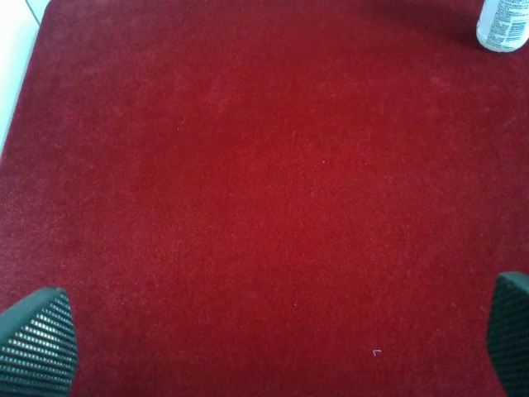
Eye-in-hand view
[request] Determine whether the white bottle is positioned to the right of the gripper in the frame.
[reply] yes
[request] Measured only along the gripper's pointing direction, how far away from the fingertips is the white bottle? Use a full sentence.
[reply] Along the gripper's pointing direction, the white bottle lies ahead of the fingertips by 38.9 cm.
